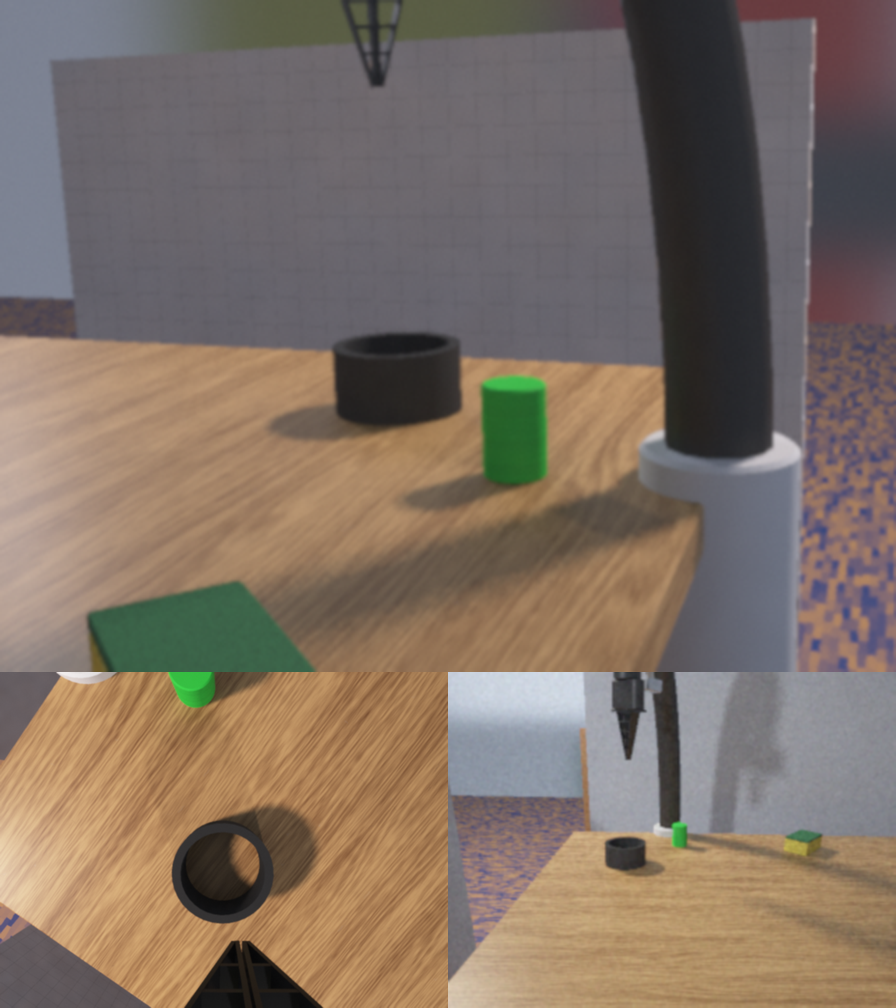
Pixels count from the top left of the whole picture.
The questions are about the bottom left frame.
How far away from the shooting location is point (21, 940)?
85.4cm

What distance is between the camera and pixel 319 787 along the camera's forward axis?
14.01 inches

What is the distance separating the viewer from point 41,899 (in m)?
0.368

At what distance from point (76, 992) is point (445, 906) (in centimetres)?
78.9

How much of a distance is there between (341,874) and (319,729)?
0.148m

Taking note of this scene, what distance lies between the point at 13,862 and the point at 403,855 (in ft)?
1.321

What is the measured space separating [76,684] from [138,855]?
7.02 inches

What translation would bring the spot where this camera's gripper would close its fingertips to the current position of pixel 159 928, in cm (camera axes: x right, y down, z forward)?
(-7.4, 5.0, 23.5)

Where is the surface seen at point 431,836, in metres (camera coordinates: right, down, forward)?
(0.213, -0.004, 0.362)

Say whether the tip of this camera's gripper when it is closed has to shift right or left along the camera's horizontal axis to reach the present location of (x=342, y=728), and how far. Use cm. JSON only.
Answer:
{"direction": "right", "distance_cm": 11.1}

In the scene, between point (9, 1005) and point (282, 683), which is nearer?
point (282, 683)

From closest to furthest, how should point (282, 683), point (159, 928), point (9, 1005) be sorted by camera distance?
point (282, 683) < point (159, 928) < point (9, 1005)

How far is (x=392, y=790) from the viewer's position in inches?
14.03

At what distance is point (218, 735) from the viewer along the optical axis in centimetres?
35.0

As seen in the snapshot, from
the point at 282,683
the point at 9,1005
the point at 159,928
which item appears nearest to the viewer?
the point at 282,683

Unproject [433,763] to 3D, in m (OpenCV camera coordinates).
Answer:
(0.211, -0.077, 0.354)

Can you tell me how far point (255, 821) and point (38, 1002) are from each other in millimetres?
662

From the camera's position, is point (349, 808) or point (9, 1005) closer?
point (349, 808)

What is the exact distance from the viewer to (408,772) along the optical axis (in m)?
0.354

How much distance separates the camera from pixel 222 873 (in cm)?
36.5

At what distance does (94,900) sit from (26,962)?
57.9 cm

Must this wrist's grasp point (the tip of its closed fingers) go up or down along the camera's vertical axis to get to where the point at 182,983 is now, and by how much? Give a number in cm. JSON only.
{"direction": "down", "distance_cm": 11.1}

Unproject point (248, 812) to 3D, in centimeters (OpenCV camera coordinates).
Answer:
(2.5, -2.8, 35.8)

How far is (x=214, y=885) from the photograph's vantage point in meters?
0.367

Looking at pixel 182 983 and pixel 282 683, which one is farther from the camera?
pixel 182 983

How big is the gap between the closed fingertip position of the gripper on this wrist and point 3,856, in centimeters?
32.6

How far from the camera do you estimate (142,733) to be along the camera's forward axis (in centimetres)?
34.9
